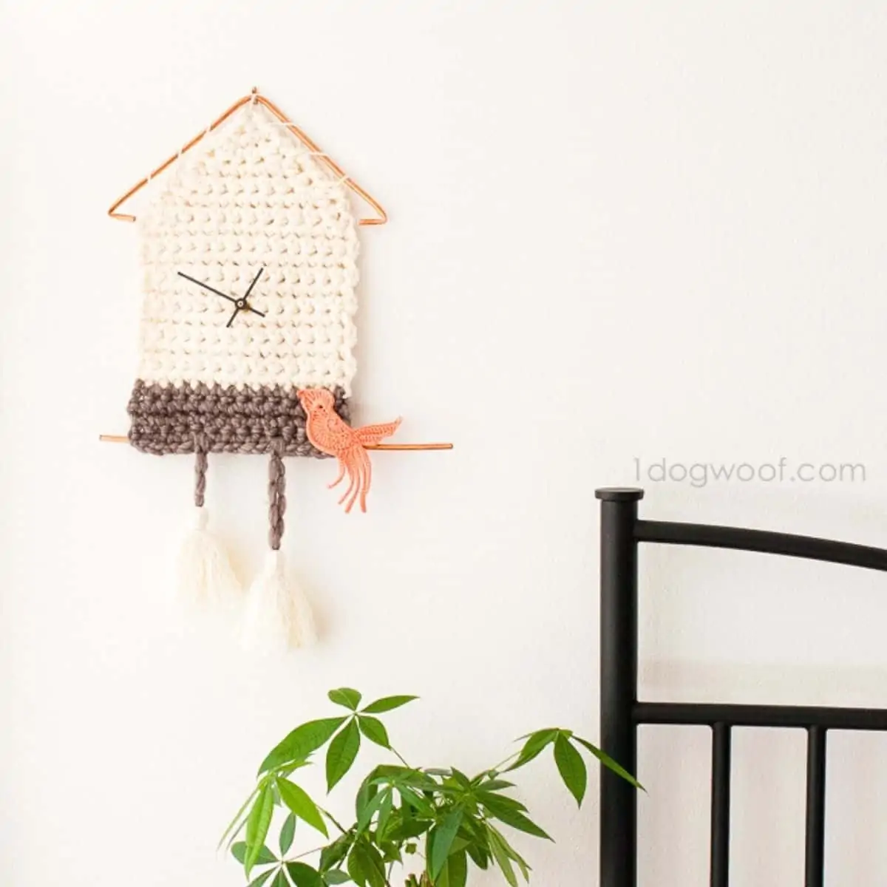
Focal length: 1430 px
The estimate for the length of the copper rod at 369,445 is 0.32m.
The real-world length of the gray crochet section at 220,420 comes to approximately 0.20m.
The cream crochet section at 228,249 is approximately 0.20m in width.
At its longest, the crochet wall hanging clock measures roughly 0.50m.
